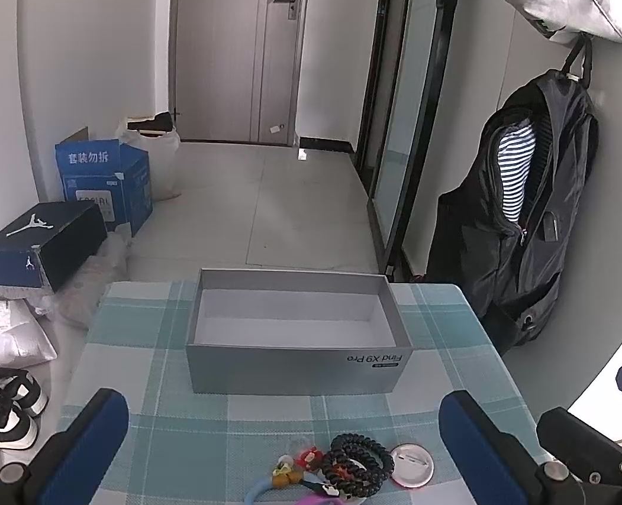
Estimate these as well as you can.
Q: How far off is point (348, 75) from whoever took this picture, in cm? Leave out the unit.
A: 212.4
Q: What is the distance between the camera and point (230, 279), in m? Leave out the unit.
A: 0.335
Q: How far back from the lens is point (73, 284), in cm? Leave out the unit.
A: 78.9
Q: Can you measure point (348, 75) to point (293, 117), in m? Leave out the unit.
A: 0.457
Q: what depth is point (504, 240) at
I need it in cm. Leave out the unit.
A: 44.7
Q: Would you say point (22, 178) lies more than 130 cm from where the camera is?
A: No
